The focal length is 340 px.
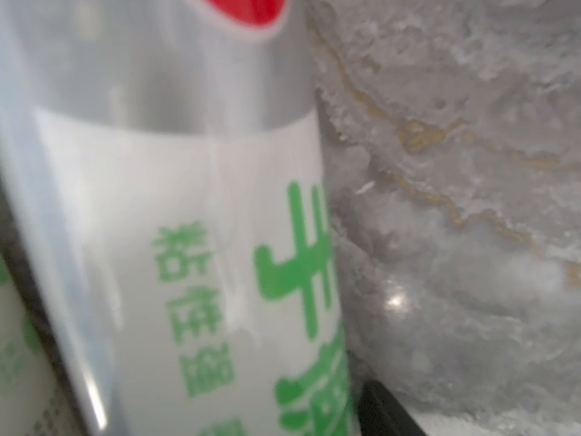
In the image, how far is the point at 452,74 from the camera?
3.04 inches

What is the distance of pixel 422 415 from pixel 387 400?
0.021 m

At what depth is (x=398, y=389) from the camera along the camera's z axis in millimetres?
98

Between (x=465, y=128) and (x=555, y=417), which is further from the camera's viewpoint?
(x=555, y=417)

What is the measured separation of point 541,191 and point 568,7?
0.036m

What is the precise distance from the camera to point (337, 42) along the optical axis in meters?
0.075

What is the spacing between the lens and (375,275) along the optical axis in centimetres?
8.9

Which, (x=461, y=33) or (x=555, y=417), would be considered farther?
(x=555, y=417)

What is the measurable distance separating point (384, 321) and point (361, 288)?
0.43 inches

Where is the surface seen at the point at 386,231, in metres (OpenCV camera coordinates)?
(0.023, 0.003, 0.086)

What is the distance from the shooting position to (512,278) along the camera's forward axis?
0.091 meters

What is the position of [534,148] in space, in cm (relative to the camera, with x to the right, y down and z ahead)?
(5.5, -1.5, 8.2)

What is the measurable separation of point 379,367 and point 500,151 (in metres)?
0.059

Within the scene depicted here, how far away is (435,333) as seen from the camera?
94 millimetres

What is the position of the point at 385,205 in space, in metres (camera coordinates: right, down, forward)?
(0.022, -0.003, 0.084)

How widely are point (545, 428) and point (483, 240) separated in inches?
2.24

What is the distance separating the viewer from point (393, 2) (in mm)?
73

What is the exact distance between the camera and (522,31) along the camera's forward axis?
7.5cm

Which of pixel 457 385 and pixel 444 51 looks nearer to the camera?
pixel 444 51

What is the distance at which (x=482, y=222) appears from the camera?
8.6 centimetres
